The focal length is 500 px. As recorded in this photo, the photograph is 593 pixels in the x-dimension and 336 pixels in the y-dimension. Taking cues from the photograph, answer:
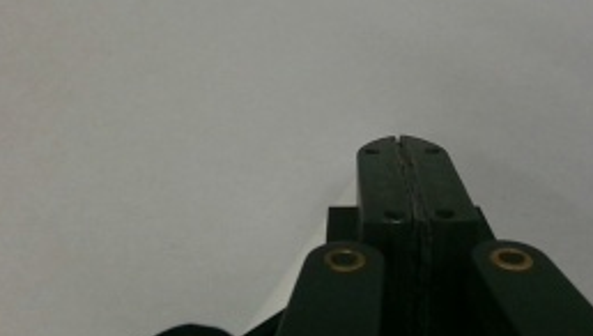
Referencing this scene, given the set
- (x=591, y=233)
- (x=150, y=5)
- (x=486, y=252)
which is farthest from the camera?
(x=150, y=5)

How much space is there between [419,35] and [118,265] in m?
0.101

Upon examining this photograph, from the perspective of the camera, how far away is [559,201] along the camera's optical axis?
113 mm

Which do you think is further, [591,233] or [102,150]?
[102,150]

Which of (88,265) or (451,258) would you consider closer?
(451,258)

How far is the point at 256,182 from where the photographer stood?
0.130 meters

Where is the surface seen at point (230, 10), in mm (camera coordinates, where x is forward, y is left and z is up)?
(157, 20, 49)

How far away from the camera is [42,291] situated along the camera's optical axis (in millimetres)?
128

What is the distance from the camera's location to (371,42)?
0.468 ft

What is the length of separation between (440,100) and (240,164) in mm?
56

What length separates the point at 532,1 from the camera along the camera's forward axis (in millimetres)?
139

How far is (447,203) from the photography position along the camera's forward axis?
7.6 centimetres

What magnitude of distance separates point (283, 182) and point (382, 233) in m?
0.056

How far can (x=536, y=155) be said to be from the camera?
0.391ft

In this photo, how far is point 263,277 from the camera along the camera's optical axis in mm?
119

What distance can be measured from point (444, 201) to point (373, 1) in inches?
3.60

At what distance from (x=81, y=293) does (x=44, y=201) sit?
29 millimetres

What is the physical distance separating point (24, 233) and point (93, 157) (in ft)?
0.081

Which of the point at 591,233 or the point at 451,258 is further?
the point at 591,233

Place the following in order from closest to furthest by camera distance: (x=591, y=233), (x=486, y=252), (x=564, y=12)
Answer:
1. (x=486, y=252)
2. (x=591, y=233)
3. (x=564, y=12)

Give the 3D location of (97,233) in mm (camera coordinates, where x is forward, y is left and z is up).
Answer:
(132, 49, -16)

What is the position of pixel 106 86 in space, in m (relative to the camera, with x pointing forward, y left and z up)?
(0.152, 0.055, 0.024)

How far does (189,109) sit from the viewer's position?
0.471 feet
